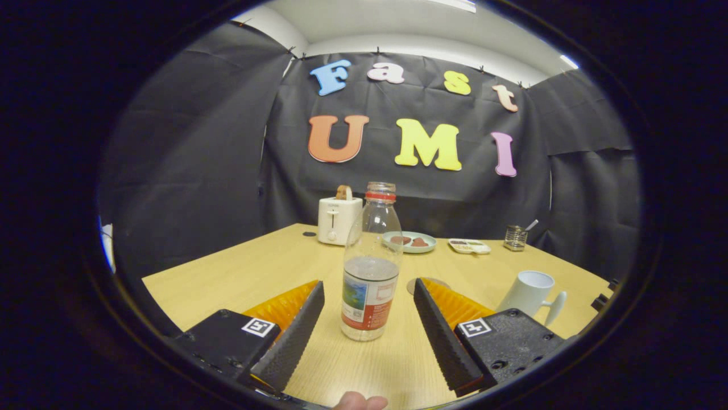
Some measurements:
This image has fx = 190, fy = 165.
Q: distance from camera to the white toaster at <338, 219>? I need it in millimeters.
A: I'd estimate 579mm.
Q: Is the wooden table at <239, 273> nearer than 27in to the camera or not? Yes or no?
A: Yes.
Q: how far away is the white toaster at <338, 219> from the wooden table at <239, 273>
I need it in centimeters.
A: Best guess: 34.8cm.
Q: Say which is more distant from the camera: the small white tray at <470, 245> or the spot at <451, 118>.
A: I'd go with the spot at <451, 118>.
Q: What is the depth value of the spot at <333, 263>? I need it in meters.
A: The depth is 0.455m.
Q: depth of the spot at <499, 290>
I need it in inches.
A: About 12.0in from the camera.
